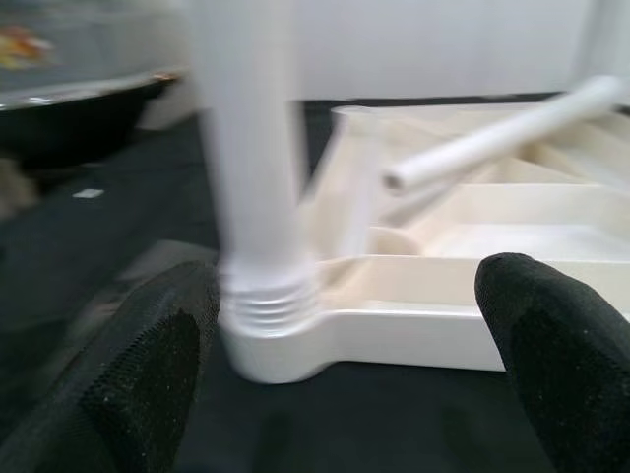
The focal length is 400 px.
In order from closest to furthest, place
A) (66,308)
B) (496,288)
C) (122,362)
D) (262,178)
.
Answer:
(122,362) → (496,288) → (262,178) → (66,308)

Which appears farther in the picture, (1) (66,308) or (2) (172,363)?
(1) (66,308)

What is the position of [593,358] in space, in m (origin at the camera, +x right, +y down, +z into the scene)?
(0.043, 0.020, 0.062)

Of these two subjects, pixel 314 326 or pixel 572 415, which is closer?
pixel 572 415

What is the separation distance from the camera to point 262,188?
6.10 inches

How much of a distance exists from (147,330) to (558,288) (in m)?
0.07

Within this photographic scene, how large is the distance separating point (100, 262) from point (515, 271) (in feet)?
0.85

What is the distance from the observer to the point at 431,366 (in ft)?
0.56

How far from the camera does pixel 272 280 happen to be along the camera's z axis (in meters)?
0.17

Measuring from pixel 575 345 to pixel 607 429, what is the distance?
0.01m

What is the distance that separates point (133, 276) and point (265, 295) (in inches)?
4.63

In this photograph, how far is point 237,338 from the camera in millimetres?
174

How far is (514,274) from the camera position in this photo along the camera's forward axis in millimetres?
83

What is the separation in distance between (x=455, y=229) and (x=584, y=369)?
0.21 meters

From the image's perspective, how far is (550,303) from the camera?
0.07 metres

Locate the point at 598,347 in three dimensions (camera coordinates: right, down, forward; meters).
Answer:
(0.044, 0.018, 0.061)

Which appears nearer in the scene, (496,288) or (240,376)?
(496,288)

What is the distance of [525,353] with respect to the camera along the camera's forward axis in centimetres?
7.8

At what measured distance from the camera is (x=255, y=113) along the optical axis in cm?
14.2

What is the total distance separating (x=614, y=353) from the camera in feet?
0.20

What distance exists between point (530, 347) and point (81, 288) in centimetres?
24.2

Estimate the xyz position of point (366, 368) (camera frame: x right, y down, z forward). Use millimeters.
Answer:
(23, 60, 177)

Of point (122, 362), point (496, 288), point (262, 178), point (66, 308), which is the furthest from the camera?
point (66, 308)
